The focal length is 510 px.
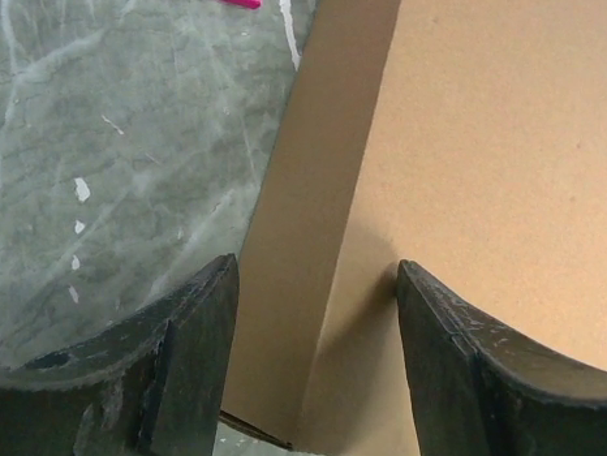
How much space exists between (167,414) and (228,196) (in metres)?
0.111

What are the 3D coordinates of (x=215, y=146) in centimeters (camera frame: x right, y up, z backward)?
(-3.2, 2.9, -18.4)

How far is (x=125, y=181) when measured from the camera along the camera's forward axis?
161 millimetres

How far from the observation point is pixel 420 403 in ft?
0.389

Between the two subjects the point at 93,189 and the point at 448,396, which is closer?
the point at 448,396

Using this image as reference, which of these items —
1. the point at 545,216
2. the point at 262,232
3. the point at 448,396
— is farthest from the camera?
the point at 545,216

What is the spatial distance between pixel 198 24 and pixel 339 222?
89 millimetres

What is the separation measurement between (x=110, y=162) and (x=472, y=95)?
0.419 feet

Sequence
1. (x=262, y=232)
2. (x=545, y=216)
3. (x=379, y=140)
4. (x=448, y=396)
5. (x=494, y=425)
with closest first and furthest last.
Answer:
(x=494, y=425), (x=448, y=396), (x=379, y=140), (x=262, y=232), (x=545, y=216)

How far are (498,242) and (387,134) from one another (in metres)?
0.064

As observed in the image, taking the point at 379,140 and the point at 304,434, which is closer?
the point at 304,434

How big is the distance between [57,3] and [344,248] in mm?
109

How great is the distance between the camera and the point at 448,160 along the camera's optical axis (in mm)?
175

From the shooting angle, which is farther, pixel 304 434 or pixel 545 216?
pixel 545 216

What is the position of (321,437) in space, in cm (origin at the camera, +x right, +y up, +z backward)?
(0.5, -5.6, -13.9)

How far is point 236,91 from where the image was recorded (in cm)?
19.1

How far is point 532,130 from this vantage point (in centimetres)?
20.4

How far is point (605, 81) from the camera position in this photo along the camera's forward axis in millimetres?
241

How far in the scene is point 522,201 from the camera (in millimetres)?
198

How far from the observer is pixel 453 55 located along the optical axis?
0.591 ft

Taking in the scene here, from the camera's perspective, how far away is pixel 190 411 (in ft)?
0.327

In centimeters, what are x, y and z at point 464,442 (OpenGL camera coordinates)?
(2.6, -3.5, -8.3)

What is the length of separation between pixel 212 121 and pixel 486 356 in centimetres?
13.5
